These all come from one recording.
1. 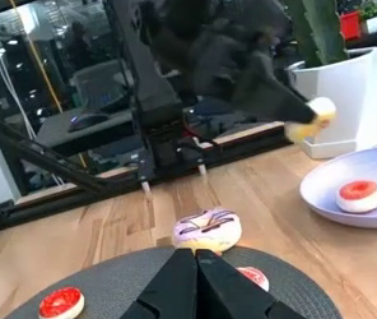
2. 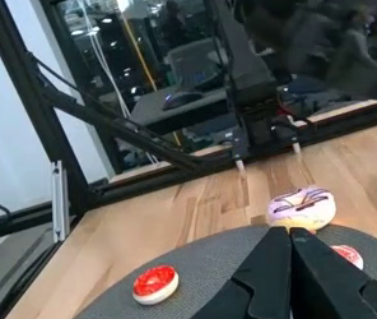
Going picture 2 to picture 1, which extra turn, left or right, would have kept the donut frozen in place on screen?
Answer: left
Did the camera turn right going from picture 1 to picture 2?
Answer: no
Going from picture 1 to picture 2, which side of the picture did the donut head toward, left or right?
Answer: right
